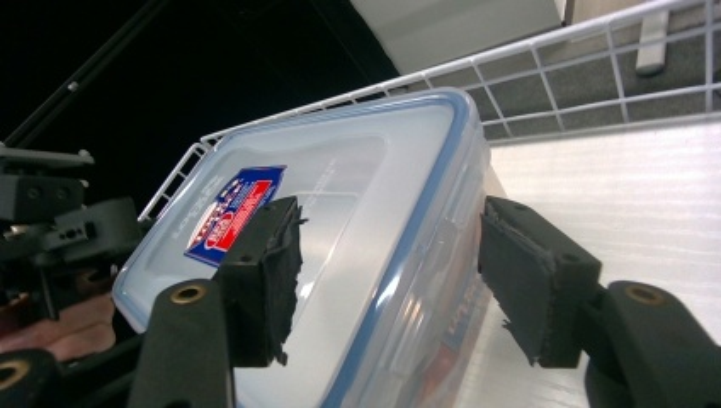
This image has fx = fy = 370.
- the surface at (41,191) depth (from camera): 24.3cm
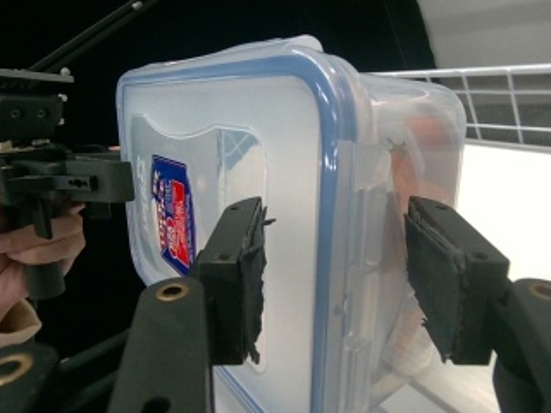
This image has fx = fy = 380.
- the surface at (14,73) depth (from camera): 26.5cm
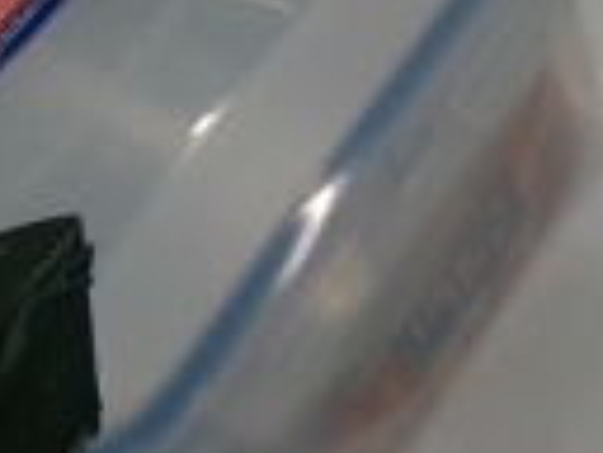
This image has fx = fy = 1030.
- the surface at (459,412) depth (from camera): 18.4cm
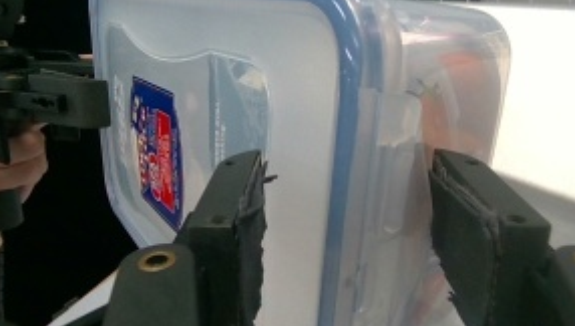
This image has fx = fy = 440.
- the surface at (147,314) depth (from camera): 5.5cm
